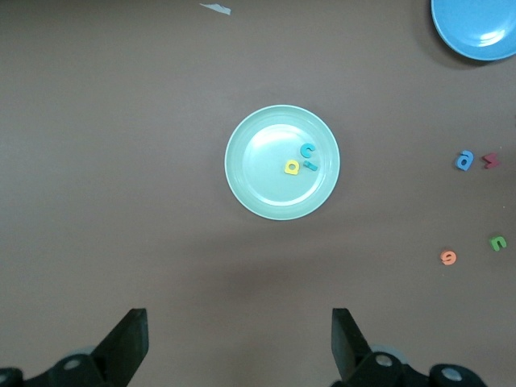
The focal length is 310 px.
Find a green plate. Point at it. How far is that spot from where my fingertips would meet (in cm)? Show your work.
Where the fingertips would meet: pixel (240, 315), depth ≈ 16.4 cm
Green plate: pixel (268, 140), depth ≈ 54.9 cm
Forward = object depth − fingertip depth = 54.9 − 16.4 = 38.5 cm
Right of the fingertips ≈ 2.4 cm
Down from the fingertips ≈ -16.1 cm
Straight-line distance = √(forward² + right² + down²) = √(38.5² + 2.4² + (-16.1)²) = 41.8 cm
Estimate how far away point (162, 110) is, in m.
0.55
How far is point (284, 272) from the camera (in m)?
0.58
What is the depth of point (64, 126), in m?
0.55
